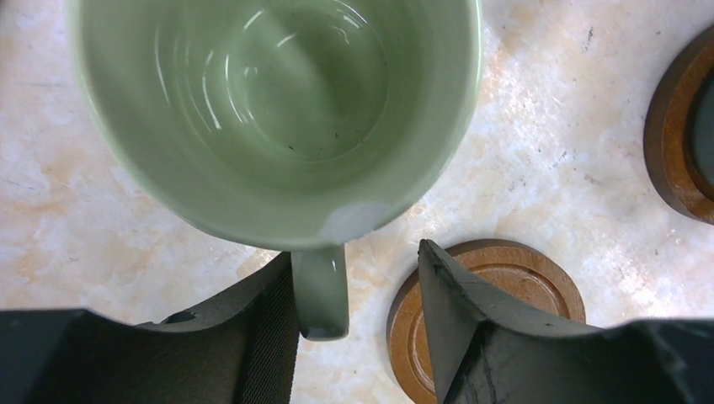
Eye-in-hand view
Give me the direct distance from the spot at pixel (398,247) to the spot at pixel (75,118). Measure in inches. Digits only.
6.6

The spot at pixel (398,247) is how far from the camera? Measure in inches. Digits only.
7.6

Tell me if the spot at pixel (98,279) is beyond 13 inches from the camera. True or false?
False

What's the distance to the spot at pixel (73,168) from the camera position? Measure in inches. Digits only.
6.8

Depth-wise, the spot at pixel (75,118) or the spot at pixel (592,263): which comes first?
spot at pixel (75,118)

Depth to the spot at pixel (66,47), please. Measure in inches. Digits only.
6.3

